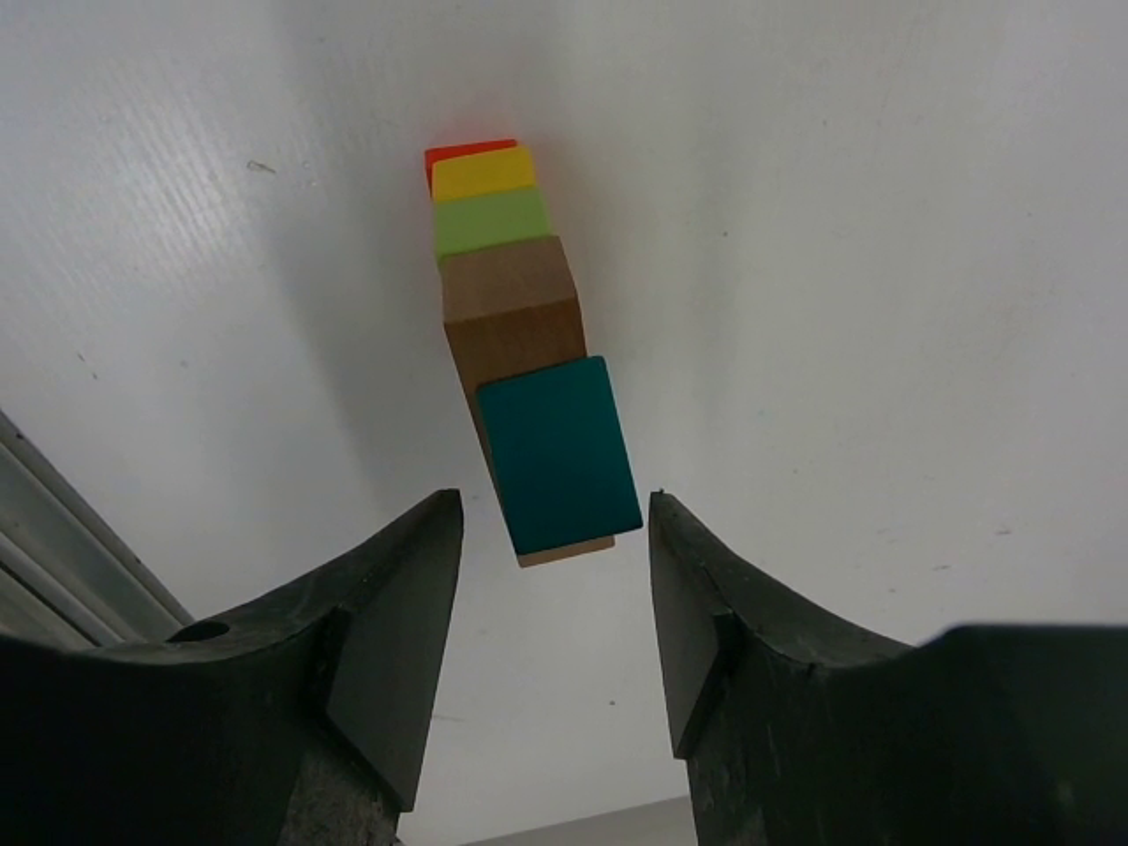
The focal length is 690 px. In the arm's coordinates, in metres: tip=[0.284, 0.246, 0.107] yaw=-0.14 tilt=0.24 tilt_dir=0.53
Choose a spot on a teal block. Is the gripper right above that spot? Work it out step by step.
Teal block: pixel (559, 455)
Going straight down, the gripper lands at: (552, 506)
Offset right in the image ≈ 0.001 m
Offset up in the image ≈ 0.019 m
Image right, in the arm's axes = (cos(yaw), sin(yaw)) = (cos(-0.14), sin(-0.14)) = (0.990, -0.140)
Image up, in the arm's axes = (-sin(yaw), cos(yaw)) = (0.140, 0.990)
Move = offset right * image right + offset up * image up = 0.001 * (0.990, -0.140) + 0.019 * (0.140, 0.990) = (0.004, 0.019) m
Target = tip + move = (0.284, 0.246) + (0.004, 0.019) = (0.288, 0.265) m
Distance to move = sqrt(0.004^2 + 0.019^2) = 0.019 m
Lined up (within 0.02 m)? 0.019 < 0.02, so yes
